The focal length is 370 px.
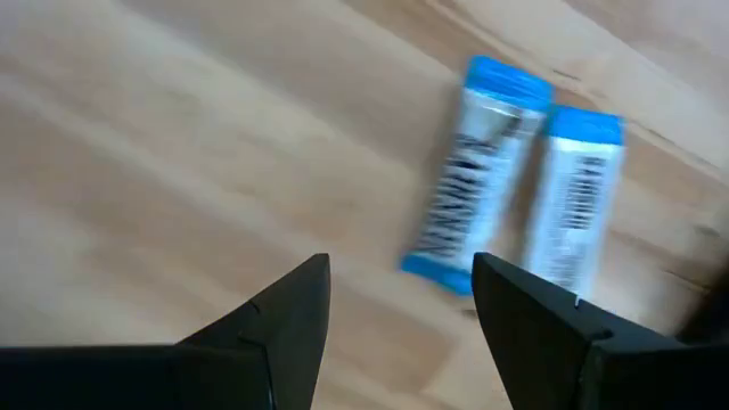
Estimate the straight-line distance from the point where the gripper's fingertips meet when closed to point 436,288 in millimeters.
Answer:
68

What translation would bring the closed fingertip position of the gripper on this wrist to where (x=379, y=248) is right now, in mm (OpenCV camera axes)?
(-7, 1, 57)

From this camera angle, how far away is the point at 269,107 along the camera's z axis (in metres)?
0.152

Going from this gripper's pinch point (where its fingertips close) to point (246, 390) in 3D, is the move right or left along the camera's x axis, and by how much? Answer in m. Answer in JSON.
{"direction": "left", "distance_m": 0.028}

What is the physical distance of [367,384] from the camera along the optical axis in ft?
0.593

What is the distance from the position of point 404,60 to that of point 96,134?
0.132 metres

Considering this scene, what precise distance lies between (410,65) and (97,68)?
0.127m

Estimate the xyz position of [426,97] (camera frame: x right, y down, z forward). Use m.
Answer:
(0.023, -0.045, 0.153)

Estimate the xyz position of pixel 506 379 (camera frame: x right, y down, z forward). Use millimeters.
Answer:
(32, 41, 86)

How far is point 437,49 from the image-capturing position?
14.9cm

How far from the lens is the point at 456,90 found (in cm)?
15.3

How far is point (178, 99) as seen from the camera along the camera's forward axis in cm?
15.1

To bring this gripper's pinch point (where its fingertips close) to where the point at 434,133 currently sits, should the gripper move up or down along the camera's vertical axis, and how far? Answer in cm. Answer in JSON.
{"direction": "up", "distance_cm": 4.9}

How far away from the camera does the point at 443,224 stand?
0.160 metres

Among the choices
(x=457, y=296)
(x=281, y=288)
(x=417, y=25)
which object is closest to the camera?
(x=281, y=288)

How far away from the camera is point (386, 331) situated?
0.175 metres

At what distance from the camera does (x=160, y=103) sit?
15.1 centimetres

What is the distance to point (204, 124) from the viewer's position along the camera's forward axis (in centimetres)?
15.3

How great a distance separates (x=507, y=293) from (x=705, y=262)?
0.505 feet

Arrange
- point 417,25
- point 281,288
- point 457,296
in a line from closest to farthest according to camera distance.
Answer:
point 281,288
point 417,25
point 457,296

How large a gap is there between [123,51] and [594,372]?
18.3 centimetres

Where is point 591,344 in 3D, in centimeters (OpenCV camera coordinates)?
(3.5, 2.2, 5.8)

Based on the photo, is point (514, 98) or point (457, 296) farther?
point (457, 296)

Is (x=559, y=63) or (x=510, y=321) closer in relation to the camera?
(x=510, y=321)

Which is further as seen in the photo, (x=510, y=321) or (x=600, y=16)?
(x=600, y=16)

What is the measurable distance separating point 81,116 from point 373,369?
17.0 centimetres

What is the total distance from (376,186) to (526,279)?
0.086m
